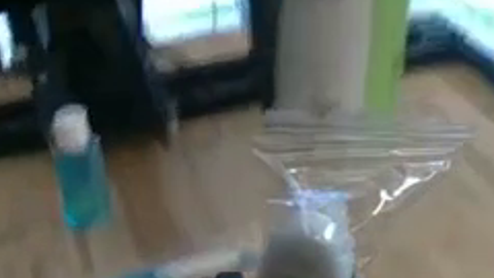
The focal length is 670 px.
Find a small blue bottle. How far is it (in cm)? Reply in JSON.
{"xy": [77, 147], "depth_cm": 47.2}
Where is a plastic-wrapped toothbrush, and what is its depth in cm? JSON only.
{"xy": [190, 270], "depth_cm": 45.8}
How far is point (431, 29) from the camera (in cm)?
71.0
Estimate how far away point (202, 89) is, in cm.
64.5
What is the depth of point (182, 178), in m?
0.555
